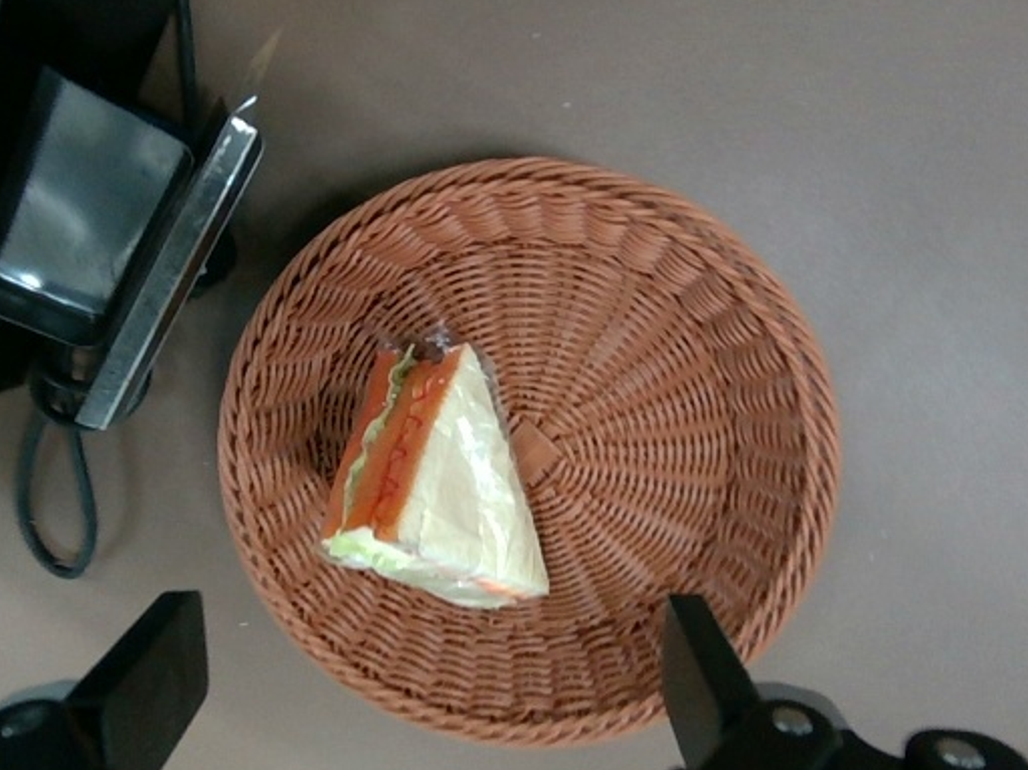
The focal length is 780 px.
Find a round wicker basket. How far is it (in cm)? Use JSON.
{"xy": [695, 389], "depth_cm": 39.5}
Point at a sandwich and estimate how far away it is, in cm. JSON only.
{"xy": [431, 497], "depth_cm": 31.5}
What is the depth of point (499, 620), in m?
0.43
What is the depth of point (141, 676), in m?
0.12
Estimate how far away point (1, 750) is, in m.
0.10
